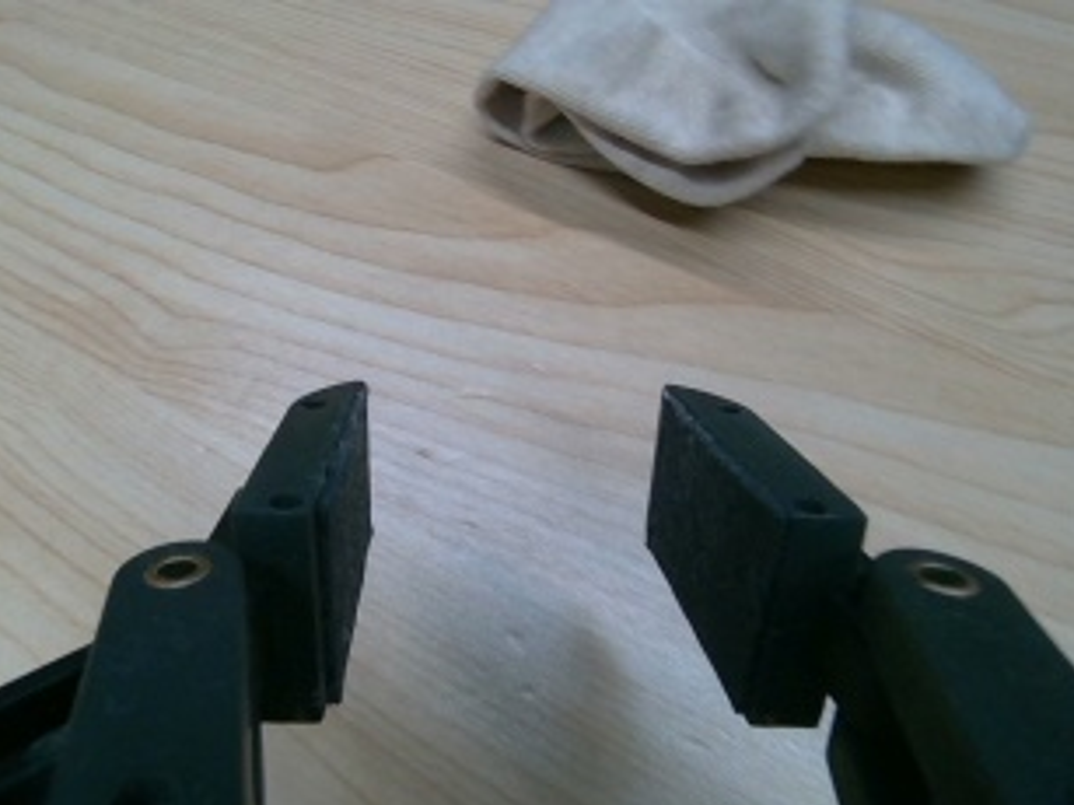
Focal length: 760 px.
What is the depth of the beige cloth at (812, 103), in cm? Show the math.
Real size ~ 12.1 cm
Opposite edges: (477, 103), (1012, 103)
Apparent size = 1012 - 477 = 535 px
Distance = focal length * real size / apparent size = 760 * 12.1 / 535 = 17.2 cm
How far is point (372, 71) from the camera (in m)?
0.21
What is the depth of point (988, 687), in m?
0.05
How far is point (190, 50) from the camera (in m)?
0.22
